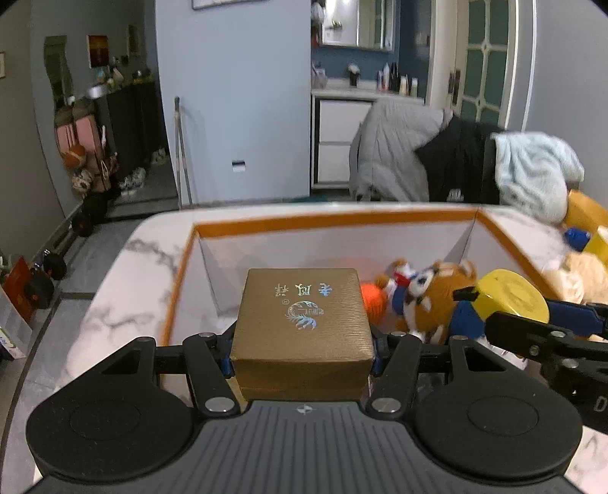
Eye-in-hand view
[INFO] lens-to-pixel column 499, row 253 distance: 0.8 feet.
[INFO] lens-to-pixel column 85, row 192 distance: 6.2 feet.
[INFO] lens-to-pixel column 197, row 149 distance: 5.3 feet.
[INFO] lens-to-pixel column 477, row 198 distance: 2.1 feet.
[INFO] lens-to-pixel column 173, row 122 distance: 4.8 feet.
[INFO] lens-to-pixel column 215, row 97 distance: 4.7 feet.
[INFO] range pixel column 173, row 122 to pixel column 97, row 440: 6.0 feet.
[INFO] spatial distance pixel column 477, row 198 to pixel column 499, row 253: 1.6 feet.
